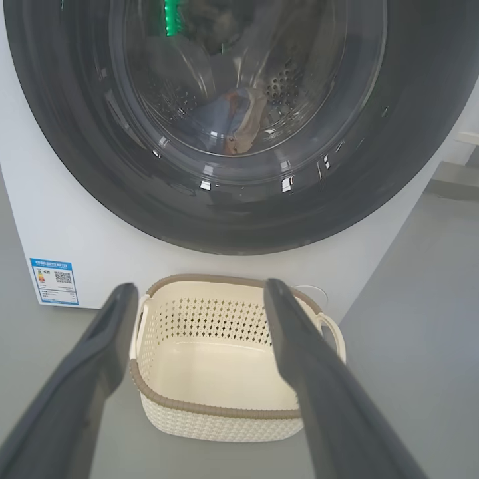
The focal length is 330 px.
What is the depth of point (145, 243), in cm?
49.6
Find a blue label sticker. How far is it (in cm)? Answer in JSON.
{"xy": [52, 271], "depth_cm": 53.2}
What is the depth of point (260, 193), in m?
0.42
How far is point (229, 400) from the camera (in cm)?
50.8
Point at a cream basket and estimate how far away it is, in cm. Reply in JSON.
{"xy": [217, 396], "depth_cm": 51.2}
